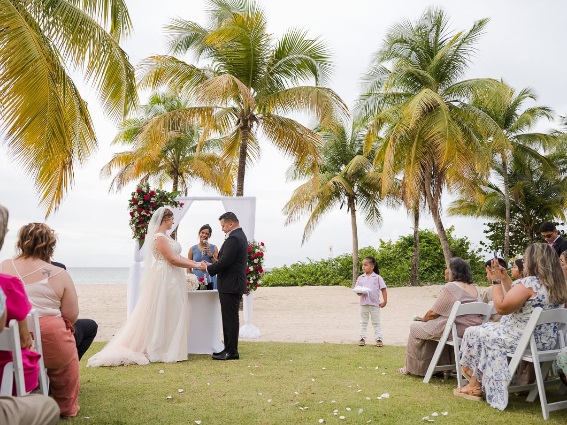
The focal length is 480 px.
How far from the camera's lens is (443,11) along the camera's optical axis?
19.1 metres

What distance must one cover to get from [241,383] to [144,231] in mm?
3923

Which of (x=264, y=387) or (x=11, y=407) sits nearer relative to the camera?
(x=11, y=407)

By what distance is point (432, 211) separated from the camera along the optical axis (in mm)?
19079

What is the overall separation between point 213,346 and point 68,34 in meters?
5.23

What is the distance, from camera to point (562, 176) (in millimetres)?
28493

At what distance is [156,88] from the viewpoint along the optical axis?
14421 millimetres

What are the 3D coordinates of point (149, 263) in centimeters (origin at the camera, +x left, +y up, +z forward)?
(201, -77, 723)

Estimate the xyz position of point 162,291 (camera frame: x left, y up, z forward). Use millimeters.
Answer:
(1775, -1155, 7027)

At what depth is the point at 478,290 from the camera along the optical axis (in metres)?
20.3

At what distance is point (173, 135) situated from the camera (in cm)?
2103

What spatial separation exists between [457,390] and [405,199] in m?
13.9

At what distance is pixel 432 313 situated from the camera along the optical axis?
19.0ft

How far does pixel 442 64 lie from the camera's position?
18.6 metres

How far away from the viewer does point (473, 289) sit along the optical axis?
5.99 metres

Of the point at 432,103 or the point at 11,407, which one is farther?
the point at 432,103

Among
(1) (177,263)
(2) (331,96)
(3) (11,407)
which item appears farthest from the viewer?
(2) (331,96)

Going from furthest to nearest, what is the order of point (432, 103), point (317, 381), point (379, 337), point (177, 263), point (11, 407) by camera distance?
point (432, 103) → point (379, 337) → point (177, 263) → point (317, 381) → point (11, 407)

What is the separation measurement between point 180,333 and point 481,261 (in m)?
22.5

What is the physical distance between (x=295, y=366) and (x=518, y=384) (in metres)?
2.77

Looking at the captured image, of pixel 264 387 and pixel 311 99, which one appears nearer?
pixel 264 387

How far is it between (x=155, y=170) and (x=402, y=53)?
13106 millimetres

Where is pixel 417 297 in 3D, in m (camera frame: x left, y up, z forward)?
(-5.50, -3.49, 19.99)
